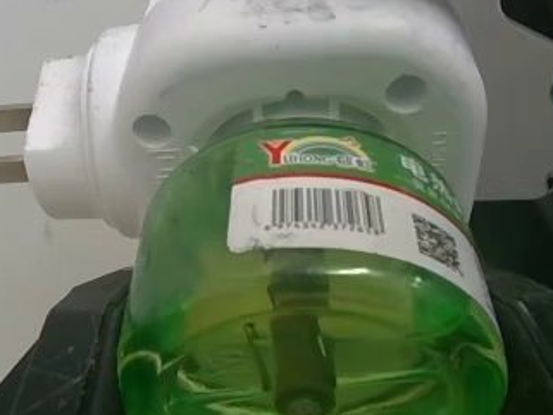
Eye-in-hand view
Question: What depth does the camera see the point at x=118, y=391 at in m? Leave out the unit.
Answer: 0.070

Question: What is the depth value of the white mosquito repellent heater at pixel x=292, y=45 in m? Leave out the unit.
Answer: 0.083

Question: depth of the translucent green liquid bottle at pixel x=317, y=338
In m, please. Leave out the unit.
Answer: 0.066

Question: From the viewpoint of this shot, is the point at x=162, y=124 under 0.18 m away?
Answer: Yes

